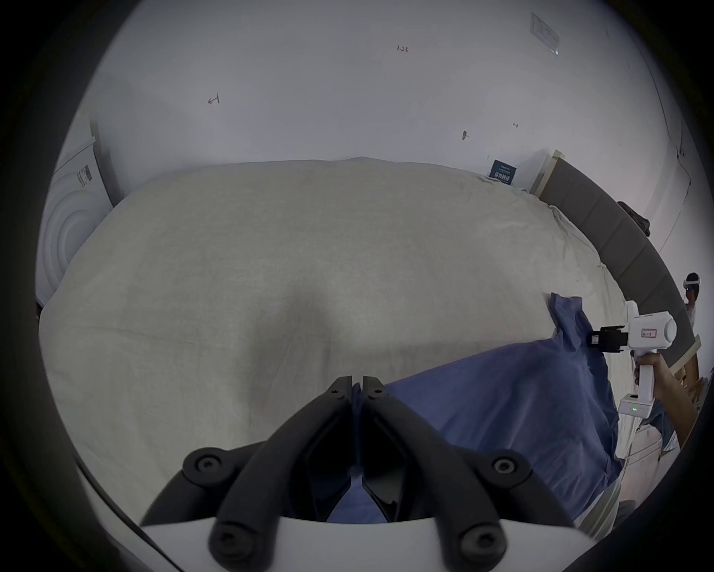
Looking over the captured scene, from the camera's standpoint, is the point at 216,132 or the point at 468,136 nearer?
the point at 216,132

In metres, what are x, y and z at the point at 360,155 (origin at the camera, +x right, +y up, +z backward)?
(0.009, 0.505, -0.709)

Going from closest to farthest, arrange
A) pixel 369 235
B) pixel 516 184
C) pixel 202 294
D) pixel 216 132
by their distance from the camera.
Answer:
1. pixel 202 294
2. pixel 369 235
3. pixel 216 132
4. pixel 516 184

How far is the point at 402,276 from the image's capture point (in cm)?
30.9

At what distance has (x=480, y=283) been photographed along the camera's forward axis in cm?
32.2

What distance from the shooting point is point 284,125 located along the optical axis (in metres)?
0.57

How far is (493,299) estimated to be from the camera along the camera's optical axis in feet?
1.00

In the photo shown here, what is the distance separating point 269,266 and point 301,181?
1.036ft

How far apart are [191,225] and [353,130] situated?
624mm

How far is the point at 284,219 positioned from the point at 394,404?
372 millimetres

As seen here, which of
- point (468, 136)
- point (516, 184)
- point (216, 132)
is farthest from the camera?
point (516, 184)

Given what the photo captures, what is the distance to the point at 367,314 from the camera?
259mm

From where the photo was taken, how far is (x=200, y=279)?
0.838 feet

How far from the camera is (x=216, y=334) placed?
8.30 inches

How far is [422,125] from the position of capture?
0.63 metres

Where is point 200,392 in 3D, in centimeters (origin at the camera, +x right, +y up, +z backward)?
(-16.9, -11.3, -16.6)

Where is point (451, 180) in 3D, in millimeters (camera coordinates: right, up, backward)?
(334, 379, -642)

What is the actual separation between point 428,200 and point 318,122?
0.49 m

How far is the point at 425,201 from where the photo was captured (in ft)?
1.60

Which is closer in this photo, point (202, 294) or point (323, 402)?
point (323, 402)

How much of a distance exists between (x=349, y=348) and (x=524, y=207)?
0.85 meters

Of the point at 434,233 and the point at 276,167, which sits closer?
the point at 434,233

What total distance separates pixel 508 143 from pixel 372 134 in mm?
672
